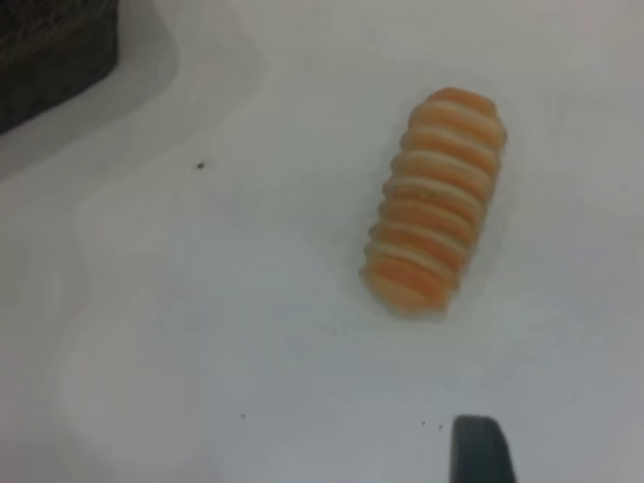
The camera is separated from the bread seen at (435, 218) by 41.2 centimetres.
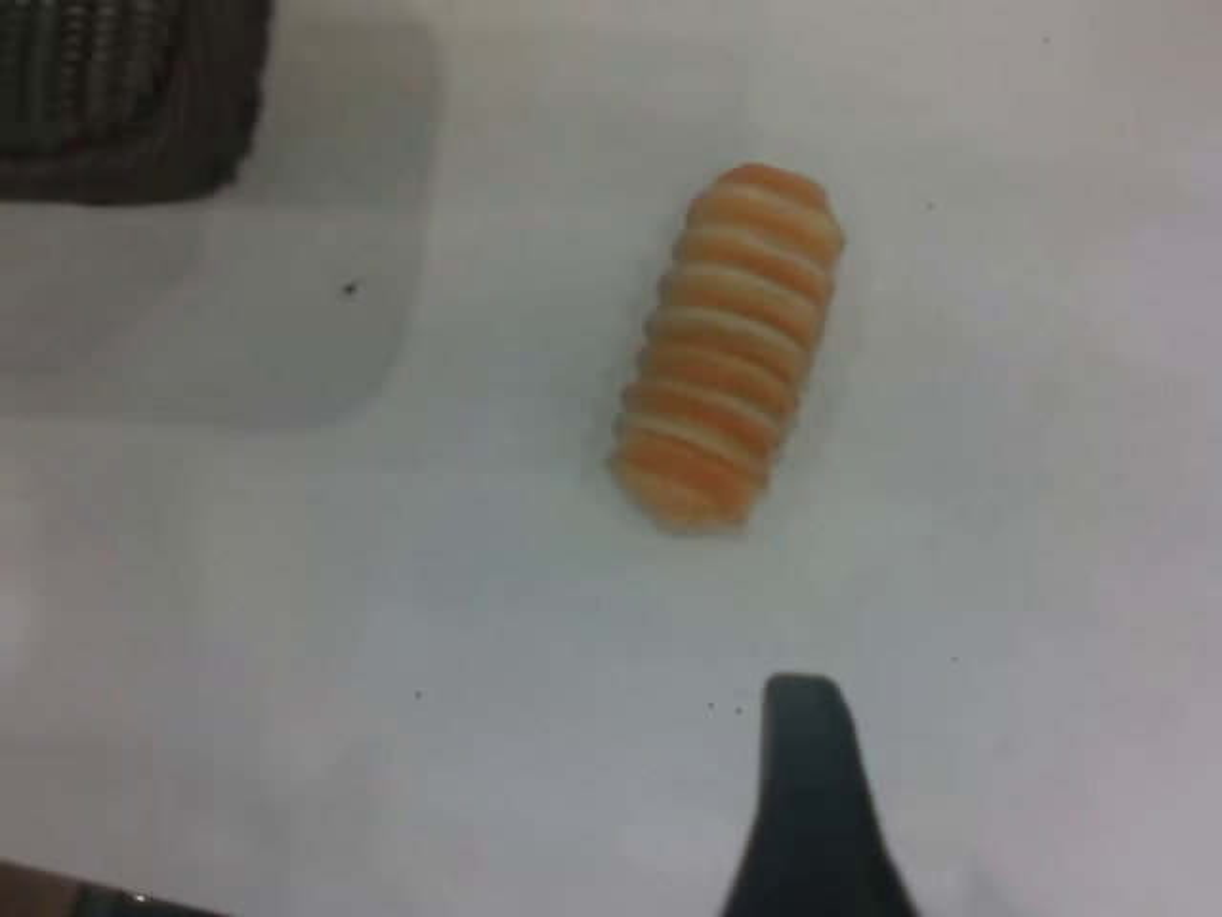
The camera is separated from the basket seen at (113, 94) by 46.9 centimetres.
